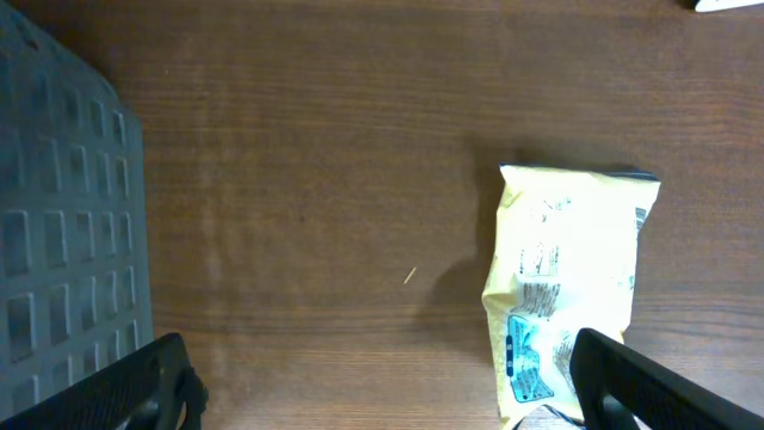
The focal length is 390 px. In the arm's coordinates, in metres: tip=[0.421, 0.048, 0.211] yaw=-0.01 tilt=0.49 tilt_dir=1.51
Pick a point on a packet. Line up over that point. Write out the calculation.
Packet: pixel (571, 214)
Going straight down, the gripper lands at: (376, 265)
Offset right in the image: about 0.148 m
Offset up in the image: about 0.042 m
Image right, in the arm's axes = (cos(yaw), sin(yaw)) = (cos(-0.01), sin(-0.01)) = (1.000, -0.010)
Image up, in the arm's axes = (-sin(yaw), cos(yaw)) = (0.010, 1.000)
Move = offset right * image right + offset up * image up = 0.148 * (1.000, -0.010) + 0.042 * (0.010, 1.000) = (0.148, 0.041) m
Target = tip + move = (0.421, 0.048) + (0.148, 0.041) = (0.569, 0.089) m
Distance to move = sqrt(0.148^2 + 0.041^2) = 0.154 m
Lined up already (within 0.02 m)? 0.154 >= 0.02, so no
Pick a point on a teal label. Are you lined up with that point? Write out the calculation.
Teal label: pixel (531, 389)
Going straight down, the gripper lands at: (376, 265)
Offset right in the image: about 0.109 m
Offset up in the image: about -0.081 m
Image right, in the arm's axes = (cos(yaw), sin(yaw)) = (cos(-0.01), sin(-0.01)) = (1.000, -0.010)
Image up, in the arm's axes = (-sin(yaw), cos(yaw)) = (0.010, 1.000)
Move = offset right * image right + offset up * image up = 0.109 * (1.000, -0.010) + (-0.081) * (0.010, 1.000) = (0.108, -0.082) m
Target = tip + move = (0.421, 0.048) + (0.108, -0.082) = (0.529, -0.034) m
Distance to move = sqrt(0.108^2 + (-0.082)^2) = 0.136 m
Lined up (within 0.02 m)? 0.136 >= 0.02, so no
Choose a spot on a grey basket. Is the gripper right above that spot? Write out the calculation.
Grey basket: pixel (75, 300)
Going straight down, the gripper lands at: (376, 265)
Offset right in the image: about -0.170 m
Offset up in the image: about -0.012 m
Image right, in the arm's axes = (cos(yaw), sin(yaw)) = (cos(-0.01), sin(-0.01)) = (1.000, -0.010)
Image up, in the arm's axes = (-sin(yaw), cos(yaw)) = (0.010, 1.000)
Move = offset right * image right + offset up * image up = -0.170 * (1.000, -0.010) + (-0.012) * (0.010, 1.000) = (-0.170, -0.010) m
Target = tip + move = (0.421, 0.048) + (-0.170, -0.010) = (0.251, 0.038) m
Distance to move = sqrt((-0.170)^2 + (-0.010)^2) = 0.170 m
Lined up (within 0.02 m)? 0.170 >= 0.02, so no
